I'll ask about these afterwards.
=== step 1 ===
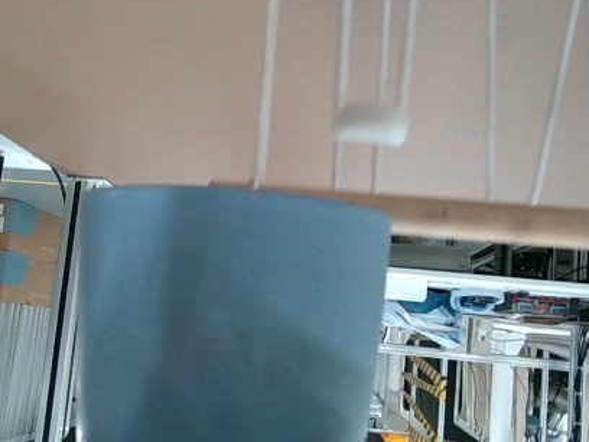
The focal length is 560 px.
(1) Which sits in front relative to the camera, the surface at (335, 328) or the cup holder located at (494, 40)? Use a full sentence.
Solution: Comparing how far the surface at (335, 328) and the cup holder located at (494, 40) are from the camera, the nearer is the surface at (335, 328).
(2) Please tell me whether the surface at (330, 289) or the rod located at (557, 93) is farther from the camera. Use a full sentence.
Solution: Between the surface at (330, 289) and the rod located at (557, 93), the greater distance from the camera belongs to the rod located at (557, 93).
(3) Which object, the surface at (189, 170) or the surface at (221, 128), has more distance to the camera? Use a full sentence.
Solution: Comparing how far the surface at (189, 170) and the surface at (221, 128) are from the camera, the farther is the surface at (189, 170).
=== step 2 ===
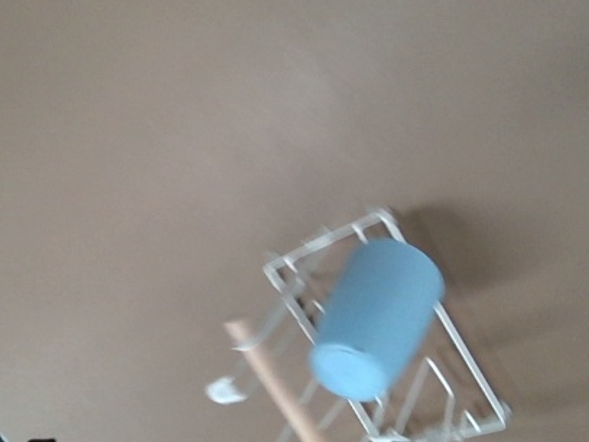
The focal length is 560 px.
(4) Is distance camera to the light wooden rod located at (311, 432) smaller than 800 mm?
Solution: Yes
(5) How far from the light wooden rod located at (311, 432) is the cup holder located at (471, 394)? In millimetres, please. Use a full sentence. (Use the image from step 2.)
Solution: The Euclidean distance from the cup holder located at (471, 394) to the light wooden rod located at (311, 432) measures 209 mm.
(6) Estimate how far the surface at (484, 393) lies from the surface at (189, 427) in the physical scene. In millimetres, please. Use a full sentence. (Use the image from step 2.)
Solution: Taking depth into account, the surface at (189, 427) and the surface at (484, 393) are 363 mm apart.
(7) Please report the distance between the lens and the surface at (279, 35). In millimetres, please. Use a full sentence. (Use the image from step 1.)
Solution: The surface at (279, 35) lies at roughly 426 mm from the camera.
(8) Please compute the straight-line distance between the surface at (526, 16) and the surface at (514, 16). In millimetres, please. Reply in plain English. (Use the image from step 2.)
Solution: Straight-line distance, the surface at (526, 16) to the surface at (514, 16): 7 mm.
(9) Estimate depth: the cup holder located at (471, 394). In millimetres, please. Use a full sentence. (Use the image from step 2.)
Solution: The distance from the camera to the cup holder located at (471, 394) is 518 mm.
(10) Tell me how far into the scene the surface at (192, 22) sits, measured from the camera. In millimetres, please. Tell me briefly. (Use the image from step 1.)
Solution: The depth of the surface at (192, 22) is 417 mm.
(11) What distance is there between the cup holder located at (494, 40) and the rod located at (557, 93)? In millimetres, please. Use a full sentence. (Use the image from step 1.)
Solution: The cup holder located at (494, 40) and the rod located at (557, 93) are 94 mm apart.
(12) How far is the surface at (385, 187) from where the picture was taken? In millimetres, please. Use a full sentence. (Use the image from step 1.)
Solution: The z-distance from the camera to the surface at (385, 187) is 806 mm.
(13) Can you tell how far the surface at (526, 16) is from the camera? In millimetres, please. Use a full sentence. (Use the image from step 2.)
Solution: The distance from the camera to the surface at (526, 16) is 403 mm.
